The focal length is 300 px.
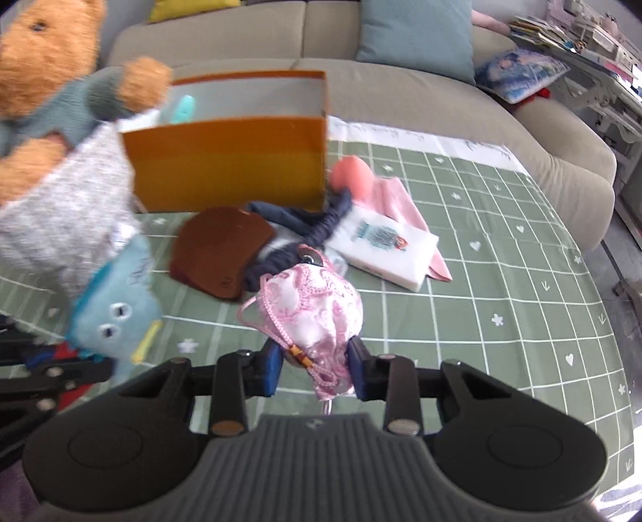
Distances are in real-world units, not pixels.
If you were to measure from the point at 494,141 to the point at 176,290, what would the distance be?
67.1cm

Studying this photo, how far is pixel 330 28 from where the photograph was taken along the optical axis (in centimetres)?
86.4

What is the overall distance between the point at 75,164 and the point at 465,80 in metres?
1.137

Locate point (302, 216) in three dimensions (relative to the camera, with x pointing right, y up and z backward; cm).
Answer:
(-1.4, 5.4, -29.6)

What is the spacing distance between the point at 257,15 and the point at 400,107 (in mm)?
803

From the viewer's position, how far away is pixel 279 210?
0.924ft

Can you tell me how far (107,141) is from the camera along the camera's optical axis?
0.155 meters

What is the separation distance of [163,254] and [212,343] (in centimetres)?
12.3

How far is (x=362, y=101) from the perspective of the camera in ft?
1.907

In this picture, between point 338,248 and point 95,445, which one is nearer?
point 95,445

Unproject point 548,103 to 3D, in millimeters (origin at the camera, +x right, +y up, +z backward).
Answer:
(771, 557, -654)

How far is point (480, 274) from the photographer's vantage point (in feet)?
0.933

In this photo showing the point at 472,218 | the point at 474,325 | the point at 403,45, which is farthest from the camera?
the point at 403,45

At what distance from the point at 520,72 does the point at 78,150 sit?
1.125 meters

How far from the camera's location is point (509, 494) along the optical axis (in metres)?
0.036

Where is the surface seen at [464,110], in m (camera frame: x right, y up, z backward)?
(0.363, 0.394, -0.597)

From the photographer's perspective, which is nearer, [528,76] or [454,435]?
[454,435]

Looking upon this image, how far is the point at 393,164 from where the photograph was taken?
0.409 m

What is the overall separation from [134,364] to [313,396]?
12.6 cm

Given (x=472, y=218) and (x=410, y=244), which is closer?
(x=410, y=244)

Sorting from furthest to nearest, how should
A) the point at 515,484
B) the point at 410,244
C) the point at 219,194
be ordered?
the point at 219,194
the point at 410,244
the point at 515,484

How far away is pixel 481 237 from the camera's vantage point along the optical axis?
1.047 ft

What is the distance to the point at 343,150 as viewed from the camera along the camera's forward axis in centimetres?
42.7
